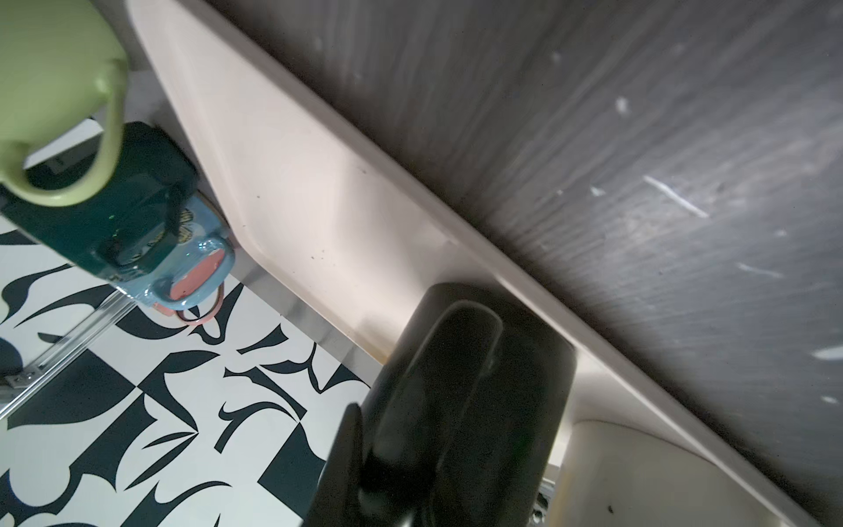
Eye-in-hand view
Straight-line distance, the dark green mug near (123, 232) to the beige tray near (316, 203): 17.4 cm.
